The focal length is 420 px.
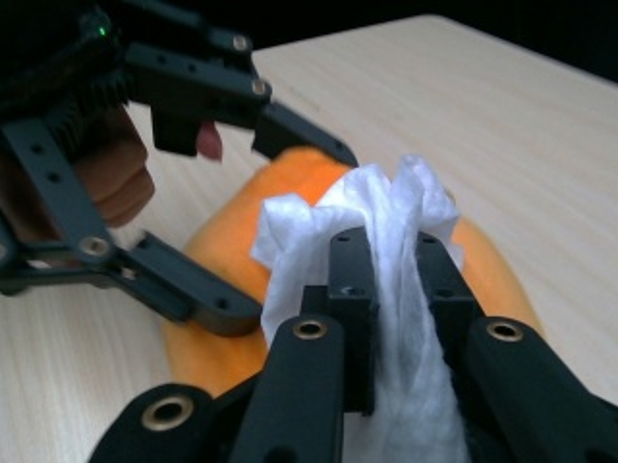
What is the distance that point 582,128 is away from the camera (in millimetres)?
377

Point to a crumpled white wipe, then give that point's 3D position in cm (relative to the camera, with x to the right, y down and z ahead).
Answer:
(385, 222), at (1.8, -0.2, 9.7)

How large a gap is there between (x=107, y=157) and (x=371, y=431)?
0.494ft

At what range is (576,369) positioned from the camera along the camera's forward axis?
20.6 cm

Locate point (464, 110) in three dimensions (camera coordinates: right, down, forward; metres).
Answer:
(0.155, -0.120, 0.407)

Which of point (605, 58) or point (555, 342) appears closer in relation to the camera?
point (555, 342)

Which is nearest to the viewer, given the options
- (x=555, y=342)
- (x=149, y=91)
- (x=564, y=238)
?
(x=149, y=91)

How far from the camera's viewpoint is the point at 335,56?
51.6 centimetres

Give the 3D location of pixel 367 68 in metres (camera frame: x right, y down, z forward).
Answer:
(0.070, -0.191, 0.488)

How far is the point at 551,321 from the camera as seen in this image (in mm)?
227

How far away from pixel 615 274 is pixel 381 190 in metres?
0.22

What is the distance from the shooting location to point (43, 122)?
0.13 m

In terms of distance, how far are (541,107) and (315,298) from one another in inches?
16.70

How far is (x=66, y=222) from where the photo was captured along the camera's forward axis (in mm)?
119

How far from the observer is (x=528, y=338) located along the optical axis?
2.47 inches

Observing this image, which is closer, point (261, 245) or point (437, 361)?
point (437, 361)

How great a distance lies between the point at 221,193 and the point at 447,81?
0.956ft

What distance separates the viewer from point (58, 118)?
141mm
